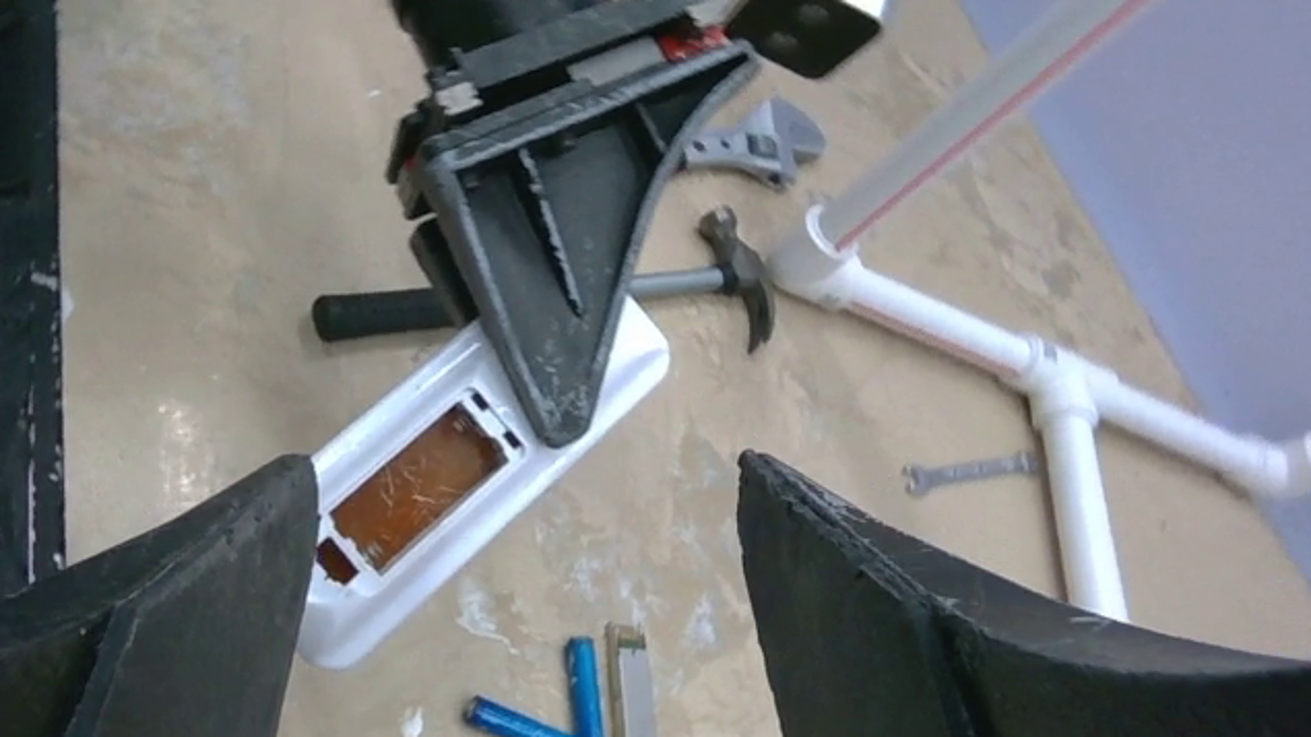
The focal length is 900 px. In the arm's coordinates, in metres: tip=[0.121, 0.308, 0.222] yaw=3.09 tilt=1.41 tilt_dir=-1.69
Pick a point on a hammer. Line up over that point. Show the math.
Hammer: at (366, 314)
Where the gripper would land: (381, 630)
Offset right in the picture ≈ 0.000 m
Offset up in the picture ≈ 0.148 m
Picture right, in the arm's axes = (cos(yaw), sin(yaw)) = (cos(3.09), sin(3.09)) = (-0.999, 0.052)
Picture up, in the arm's axes = (-sin(yaw), cos(yaw)) = (-0.052, -0.999)
Move = offset right × picture right + offset up × picture up = 0.000 × (-0.999, 0.052) + 0.148 × (-0.052, -0.999) = (-0.008, -0.148) m
New position = tip + move = (0.121, 0.308) + (-0.008, -0.148) = (0.113, 0.160) m
Length of the move = √((-0.008)² + (-0.148)²) = 0.148 m
Lined up already (within 0.02 m)? 0.148 ≥ 0.02, so no
